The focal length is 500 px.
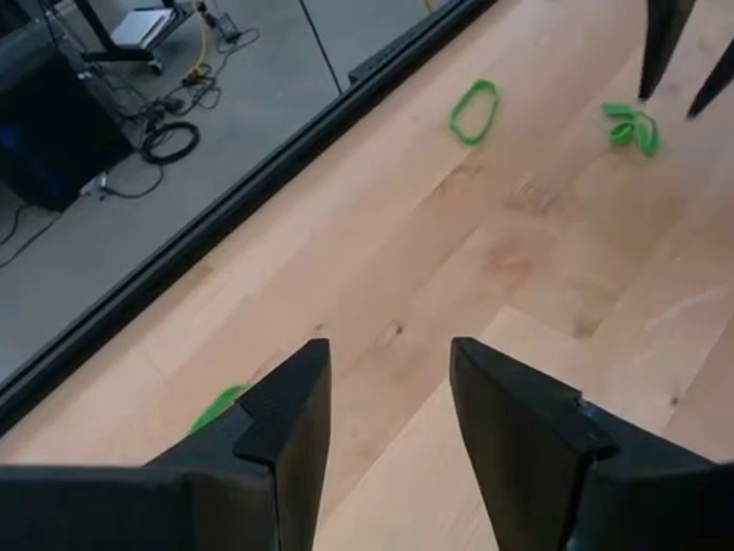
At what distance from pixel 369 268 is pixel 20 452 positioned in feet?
0.822

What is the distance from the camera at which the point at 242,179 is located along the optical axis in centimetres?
38.9

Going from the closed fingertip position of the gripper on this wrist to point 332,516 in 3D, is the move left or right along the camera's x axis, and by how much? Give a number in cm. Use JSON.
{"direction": "left", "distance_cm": 2.1}

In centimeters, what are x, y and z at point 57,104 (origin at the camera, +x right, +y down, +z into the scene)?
(-129.6, -71.4, 199.9)

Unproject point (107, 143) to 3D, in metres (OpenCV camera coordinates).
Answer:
(-1.183, -0.604, 2.196)

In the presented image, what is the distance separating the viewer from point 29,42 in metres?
1.990

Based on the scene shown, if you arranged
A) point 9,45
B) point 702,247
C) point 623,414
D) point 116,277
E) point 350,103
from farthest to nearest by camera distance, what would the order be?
point 9,45, point 116,277, point 350,103, point 702,247, point 623,414

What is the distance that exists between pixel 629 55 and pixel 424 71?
0.538 ft

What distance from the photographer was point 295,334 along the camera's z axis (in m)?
0.306

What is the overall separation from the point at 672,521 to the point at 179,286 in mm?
354

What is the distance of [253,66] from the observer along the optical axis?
99.66 inches

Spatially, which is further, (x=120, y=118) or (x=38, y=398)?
(x=120, y=118)

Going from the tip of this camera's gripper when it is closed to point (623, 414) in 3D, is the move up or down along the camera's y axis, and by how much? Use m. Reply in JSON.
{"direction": "down", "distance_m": 0.044}

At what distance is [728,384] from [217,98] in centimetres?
252.9

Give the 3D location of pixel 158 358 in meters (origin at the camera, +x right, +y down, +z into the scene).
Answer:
(-0.138, 0.055, 0.320)

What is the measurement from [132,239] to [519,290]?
186.3cm

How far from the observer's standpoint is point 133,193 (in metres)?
2.050

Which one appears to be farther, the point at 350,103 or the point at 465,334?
the point at 350,103

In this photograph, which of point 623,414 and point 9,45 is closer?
point 623,414

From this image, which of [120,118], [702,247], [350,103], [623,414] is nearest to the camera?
[623,414]

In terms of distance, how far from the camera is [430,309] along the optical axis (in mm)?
294

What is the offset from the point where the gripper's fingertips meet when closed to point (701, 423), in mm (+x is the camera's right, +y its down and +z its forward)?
(142, 45, 113)

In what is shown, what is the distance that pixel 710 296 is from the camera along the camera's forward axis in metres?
0.259

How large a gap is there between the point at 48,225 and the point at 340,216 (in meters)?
2.181

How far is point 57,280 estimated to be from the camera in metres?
1.811

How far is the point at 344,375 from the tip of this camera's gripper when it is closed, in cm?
17.5

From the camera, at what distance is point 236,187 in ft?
1.265
